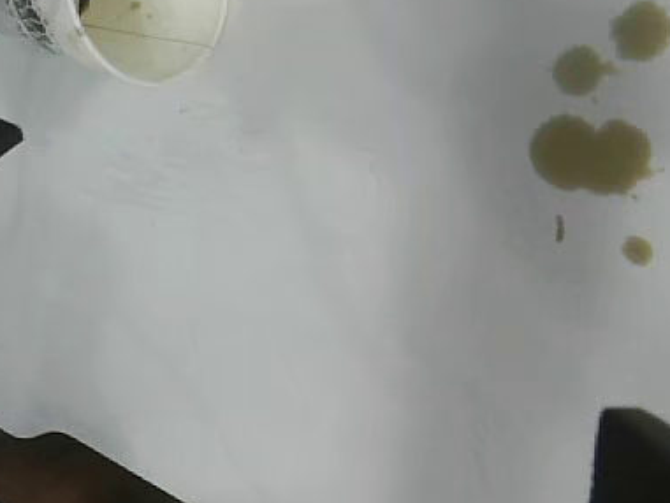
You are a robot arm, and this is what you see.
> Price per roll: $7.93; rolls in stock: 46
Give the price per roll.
The price per roll is $7.93.
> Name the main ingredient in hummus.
Chickpeas
> Looking at this photo, what's the depth of pixel (445, 197), in centimeters?
35.8
> What depth does the camera see the stain at (588, 152) at, in centimeters?
32.5
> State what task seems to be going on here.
It looks like a spill on a white surface is being dealt with, possibly to be wiped up.
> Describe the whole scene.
A pale, smooth surface fills most of the view, with several brownish spots of liquid on the right side. A white container with a dark pattern on its outside is partly visible at the top left. Dark shapes show at the left edge and in the bottom corners.
> How distant is pixel (375, 326) from the stain at (588, 152), in centimeters?
11.4
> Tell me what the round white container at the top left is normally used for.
A container like that is normally used for holding drinks or other liquids.
> Is pixel (375, 326) set back farther from the camera than pixel (153, 408)? Reply YES or NO.
NO
